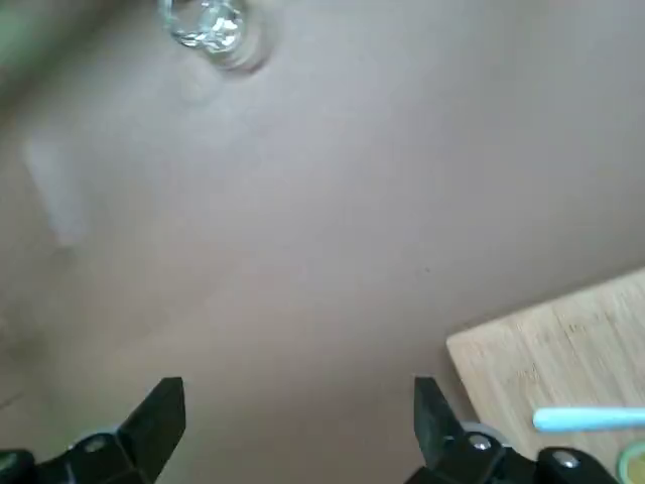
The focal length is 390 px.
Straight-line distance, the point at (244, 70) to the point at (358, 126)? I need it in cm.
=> About 16cm.
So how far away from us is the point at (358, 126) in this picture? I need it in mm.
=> About 430mm.
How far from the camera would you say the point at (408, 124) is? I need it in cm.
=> About 41cm.
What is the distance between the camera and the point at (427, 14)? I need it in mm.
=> About 399mm.
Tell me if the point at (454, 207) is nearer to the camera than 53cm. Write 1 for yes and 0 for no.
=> 1
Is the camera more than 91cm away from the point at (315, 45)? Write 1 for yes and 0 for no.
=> 0
